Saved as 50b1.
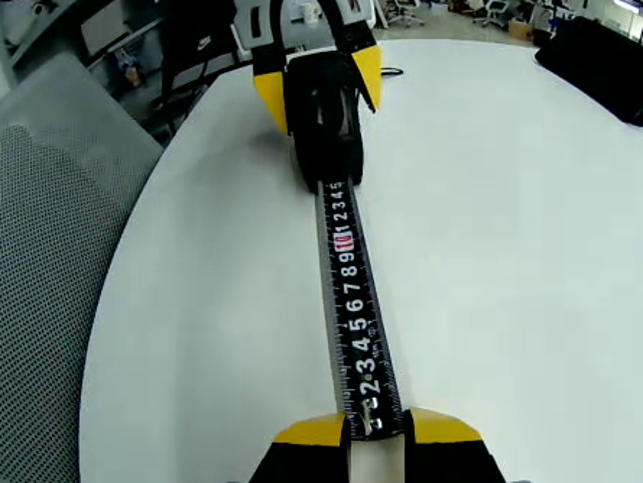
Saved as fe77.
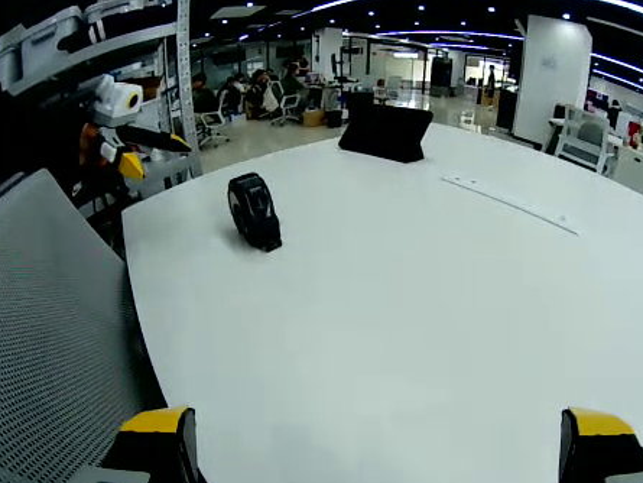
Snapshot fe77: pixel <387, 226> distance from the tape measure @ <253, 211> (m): 0.19
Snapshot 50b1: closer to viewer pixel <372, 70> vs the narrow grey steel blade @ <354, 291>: narrow grey steel blade @ <354, 291>
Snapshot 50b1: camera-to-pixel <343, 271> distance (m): 0.16
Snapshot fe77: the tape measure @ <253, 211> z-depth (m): 0.39
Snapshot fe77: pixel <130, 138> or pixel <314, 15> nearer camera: pixel <130, 138>
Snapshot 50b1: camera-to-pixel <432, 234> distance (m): 0.17
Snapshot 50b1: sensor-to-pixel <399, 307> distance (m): 0.15
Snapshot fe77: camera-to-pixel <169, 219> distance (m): 0.53
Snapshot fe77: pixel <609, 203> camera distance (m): 0.50
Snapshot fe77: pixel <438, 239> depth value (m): 0.39
